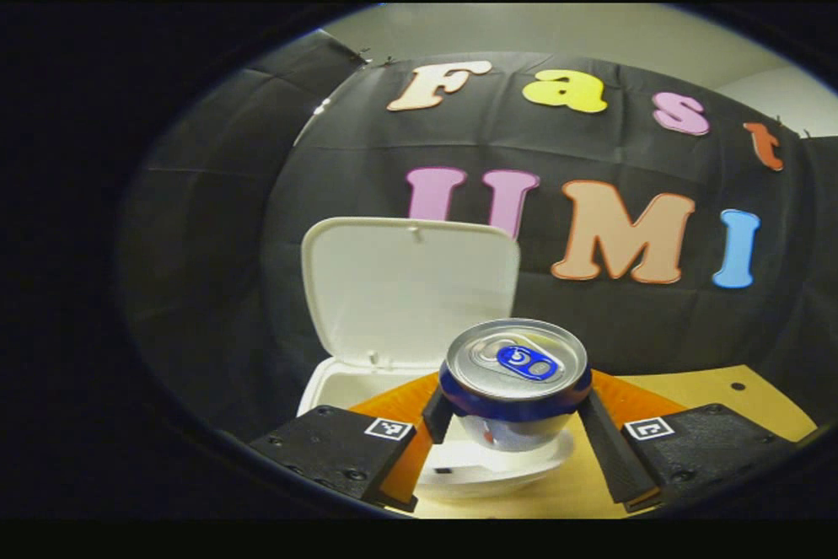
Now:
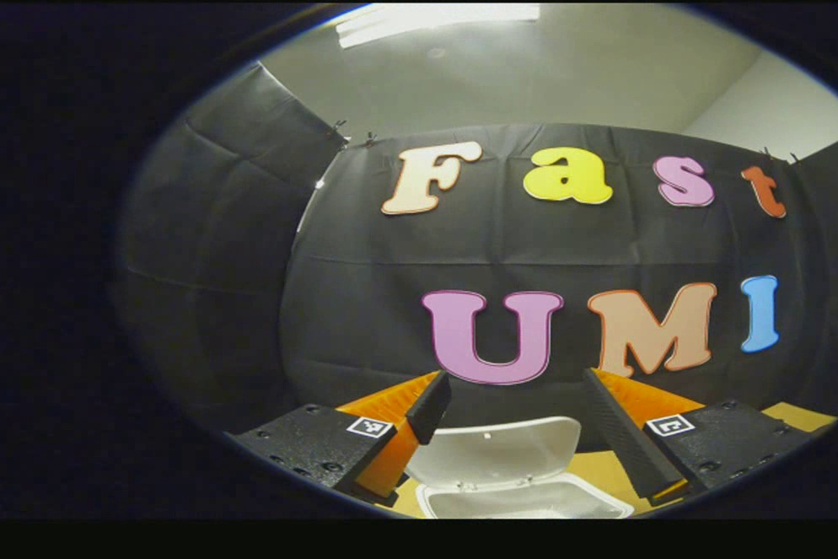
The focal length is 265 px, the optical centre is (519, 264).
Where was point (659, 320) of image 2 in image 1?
[632, 220]
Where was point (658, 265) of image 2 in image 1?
[640, 169]
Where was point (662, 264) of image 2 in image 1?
[643, 169]
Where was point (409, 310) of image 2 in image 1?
[392, 187]
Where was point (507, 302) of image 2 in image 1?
[486, 178]
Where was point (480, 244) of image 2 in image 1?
[471, 130]
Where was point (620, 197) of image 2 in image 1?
[614, 112]
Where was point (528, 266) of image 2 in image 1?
[512, 150]
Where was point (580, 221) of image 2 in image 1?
[570, 122]
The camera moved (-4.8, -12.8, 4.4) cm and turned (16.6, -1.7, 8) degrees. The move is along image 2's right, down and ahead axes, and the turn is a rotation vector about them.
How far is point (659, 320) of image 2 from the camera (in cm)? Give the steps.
In image 1: (632, 220)
Lens distortion: too large to triangulate
Depth ≈ 55.9 cm
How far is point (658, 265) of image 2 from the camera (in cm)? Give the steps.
In image 1: (640, 169)
Lens distortion: too large to triangulate
Depth ≈ 58.0 cm
